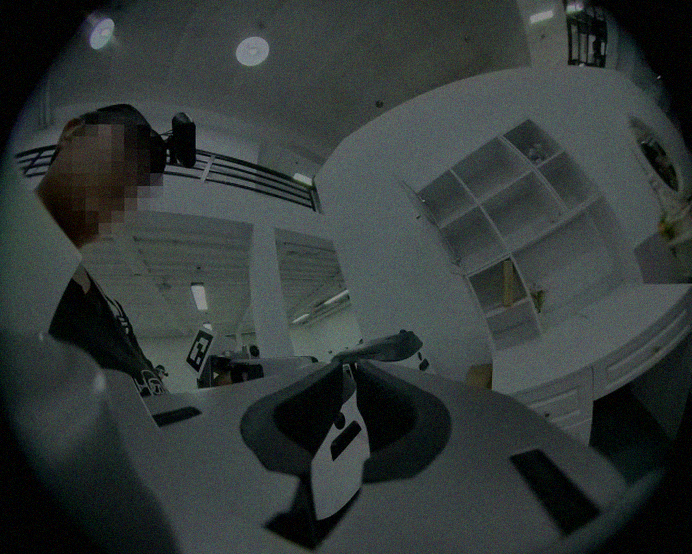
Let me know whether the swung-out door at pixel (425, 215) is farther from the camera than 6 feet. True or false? false
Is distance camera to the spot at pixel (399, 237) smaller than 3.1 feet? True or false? false
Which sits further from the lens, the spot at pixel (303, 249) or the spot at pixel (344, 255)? the spot at pixel (303, 249)
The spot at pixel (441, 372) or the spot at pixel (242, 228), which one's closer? the spot at pixel (441, 372)
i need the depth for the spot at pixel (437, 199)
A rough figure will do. 4 feet
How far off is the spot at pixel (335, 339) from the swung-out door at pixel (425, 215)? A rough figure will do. 16 feet
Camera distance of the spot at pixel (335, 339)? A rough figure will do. 16 feet
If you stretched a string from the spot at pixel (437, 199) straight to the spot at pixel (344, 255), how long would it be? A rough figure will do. 4 feet
